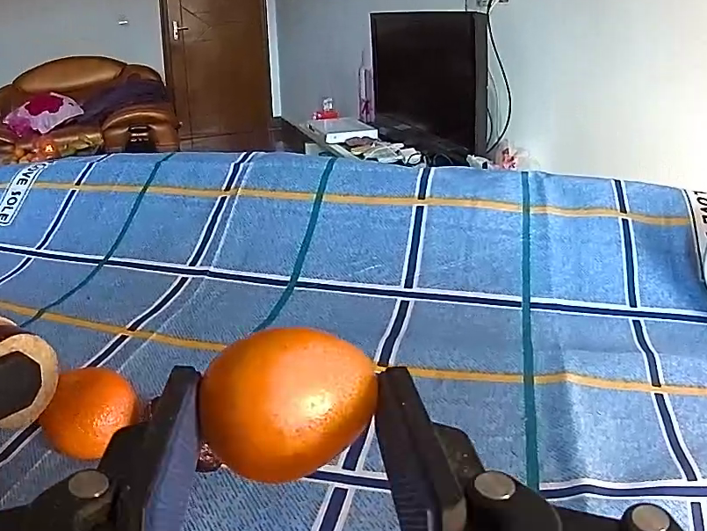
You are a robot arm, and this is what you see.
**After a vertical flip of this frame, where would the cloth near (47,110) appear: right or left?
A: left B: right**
A

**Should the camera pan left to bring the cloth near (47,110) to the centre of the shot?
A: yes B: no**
A

